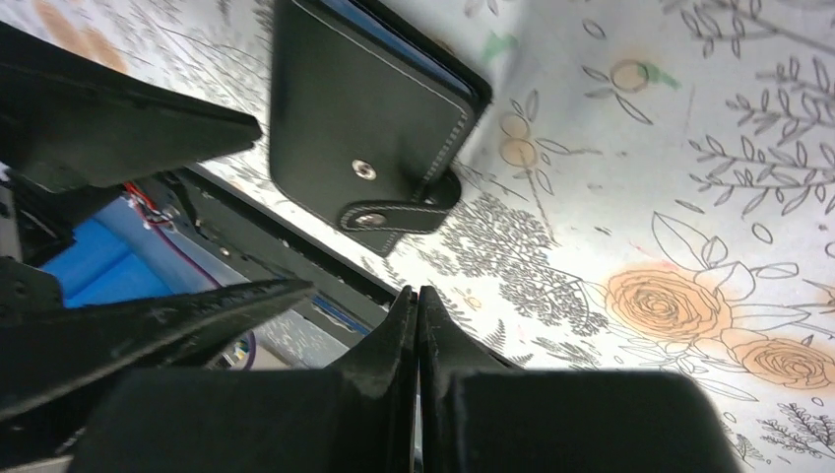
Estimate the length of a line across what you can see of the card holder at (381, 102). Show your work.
Actual span ≈ 7.7 cm
Edges: (273, 63), (457, 178)
Apparent span = √((457 - 273)² + (178 - 63)²) = 217 px
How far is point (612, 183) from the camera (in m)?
0.129
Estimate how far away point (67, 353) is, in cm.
8.9
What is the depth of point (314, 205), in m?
0.201
